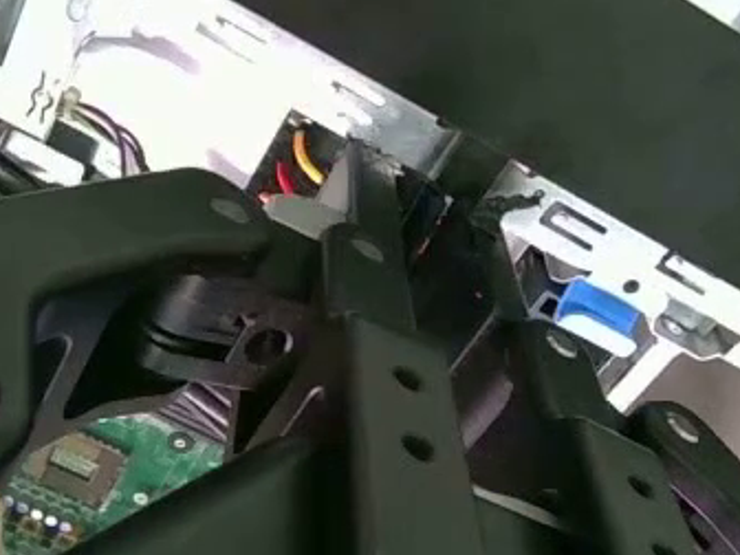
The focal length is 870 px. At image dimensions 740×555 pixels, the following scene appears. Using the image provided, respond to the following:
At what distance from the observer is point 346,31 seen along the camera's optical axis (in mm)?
139

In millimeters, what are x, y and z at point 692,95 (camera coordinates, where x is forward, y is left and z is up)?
(141, -52, 29)

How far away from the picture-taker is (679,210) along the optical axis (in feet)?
0.496

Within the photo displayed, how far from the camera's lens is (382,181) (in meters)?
0.143

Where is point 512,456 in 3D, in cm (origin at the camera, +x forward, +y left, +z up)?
(11.0, -1.8, -2.3)

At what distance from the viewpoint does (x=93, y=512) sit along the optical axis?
1.354ft

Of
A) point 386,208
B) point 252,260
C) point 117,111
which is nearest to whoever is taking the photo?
point 252,260

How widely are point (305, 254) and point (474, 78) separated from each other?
47 mm

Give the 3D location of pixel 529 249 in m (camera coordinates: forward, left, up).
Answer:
(0.192, -0.035, 0.006)

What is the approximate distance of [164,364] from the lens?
10.5cm

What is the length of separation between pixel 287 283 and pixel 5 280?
0.038 m

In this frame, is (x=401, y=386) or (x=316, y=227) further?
(x=316, y=227)

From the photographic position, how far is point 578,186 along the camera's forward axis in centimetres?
15.0

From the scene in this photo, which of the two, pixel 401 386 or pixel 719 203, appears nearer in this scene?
pixel 401 386

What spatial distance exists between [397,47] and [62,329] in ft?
0.251

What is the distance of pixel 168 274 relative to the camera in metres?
0.098

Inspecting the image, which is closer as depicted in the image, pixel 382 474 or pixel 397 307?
pixel 382 474

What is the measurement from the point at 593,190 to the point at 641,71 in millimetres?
21

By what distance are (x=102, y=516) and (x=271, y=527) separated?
1.222 feet

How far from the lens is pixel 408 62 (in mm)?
141

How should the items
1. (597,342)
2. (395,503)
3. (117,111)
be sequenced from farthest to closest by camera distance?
(117,111), (597,342), (395,503)

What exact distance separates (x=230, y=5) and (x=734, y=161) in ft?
0.286

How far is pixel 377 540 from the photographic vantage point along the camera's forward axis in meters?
0.069
